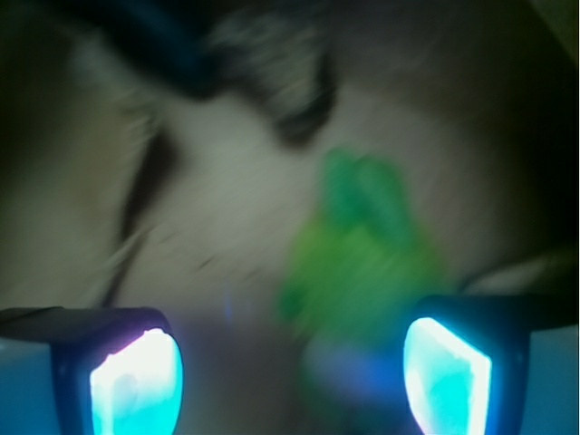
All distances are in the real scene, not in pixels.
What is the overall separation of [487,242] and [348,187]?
5.0 centimetres

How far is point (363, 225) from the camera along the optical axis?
0.10m

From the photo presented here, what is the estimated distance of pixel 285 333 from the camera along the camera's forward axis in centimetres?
10.2

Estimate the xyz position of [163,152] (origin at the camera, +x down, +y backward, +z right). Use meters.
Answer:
(-0.024, -0.102, -0.038)

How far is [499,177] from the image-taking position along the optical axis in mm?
94

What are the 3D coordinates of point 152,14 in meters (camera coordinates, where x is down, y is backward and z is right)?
(-0.059, -0.080, -0.035)

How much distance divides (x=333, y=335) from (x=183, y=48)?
0.10m

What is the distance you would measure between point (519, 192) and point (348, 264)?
62 millimetres

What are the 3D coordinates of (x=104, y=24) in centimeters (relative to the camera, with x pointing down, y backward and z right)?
(-5.9, -8.3, -5.1)

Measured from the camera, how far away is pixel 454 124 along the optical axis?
0.309ft

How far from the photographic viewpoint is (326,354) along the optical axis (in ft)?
0.33

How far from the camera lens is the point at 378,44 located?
0.09 m

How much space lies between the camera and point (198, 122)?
0.10m

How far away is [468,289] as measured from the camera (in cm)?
9.6

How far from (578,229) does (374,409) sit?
0.09 meters

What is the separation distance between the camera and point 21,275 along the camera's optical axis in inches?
4.02

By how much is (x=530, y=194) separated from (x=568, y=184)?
1.4 centimetres

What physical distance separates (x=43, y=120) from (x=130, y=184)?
0.04 metres
